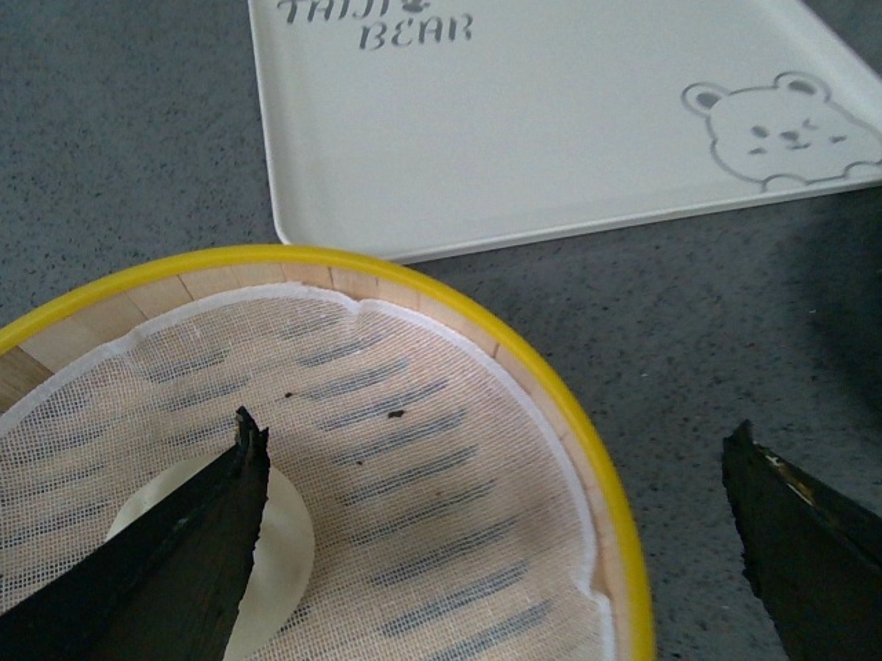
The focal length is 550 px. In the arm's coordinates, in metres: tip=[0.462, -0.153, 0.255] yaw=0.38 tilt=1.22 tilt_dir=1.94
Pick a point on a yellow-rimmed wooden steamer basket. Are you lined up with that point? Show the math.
Yellow-rimmed wooden steamer basket: pixel (491, 613)
Where the gripper would land if lowered straight down: (457, 591)
Error right in the image ~ 0.009 m
Error up in the image ~ -0.006 m
Image right, in the arm's axes = (cos(yaw), sin(yaw)) = (cos(0.38), sin(0.38)) = (0.929, 0.371)
Image up, in the arm's axes = (-sin(yaw), cos(yaw)) = (-0.371, 0.929)
Move = error right * image right + error up * image up = 0.009 * (0.929, 0.371) + (-0.006) * (-0.371, 0.929) = (0.011, -0.002) m
New position = tip + move = (0.462, -0.153) + (0.011, -0.002) = (0.473, -0.155) m
Length of the move = sqrt(0.011**2 + (-0.002)**2) = 0.011 m
Lined up (within 0.02 m)? 0.011 < 0.02, so yes
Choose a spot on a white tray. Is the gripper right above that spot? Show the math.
White tray: pixel (556, 117)
Where the gripper would land if lowered straight down: (457, 591)
Error right in the image ~ 0.060 m
Error up in the image ~ 0.261 m
Image right, in the arm's axes = (cos(yaw), sin(yaw)) = (cos(0.38), sin(0.38)) = (0.929, 0.371)
Image up, in the arm's axes = (-sin(yaw), cos(yaw)) = (-0.371, 0.929)
Move = error right * image right + error up * image up = 0.060 * (0.929, 0.371) + 0.261 * (-0.371, 0.929) = (-0.041, 0.265) m
New position = tip + move = (0.462, -0.153) + (-0.041, 0.265) = (0.421, 0.112) m
Length of the move = sqrt((-0.041)**2 + 0.265**2) = 0.268 m
Lined up (within 0.02 m)? 0.268 >= 0.02, so no
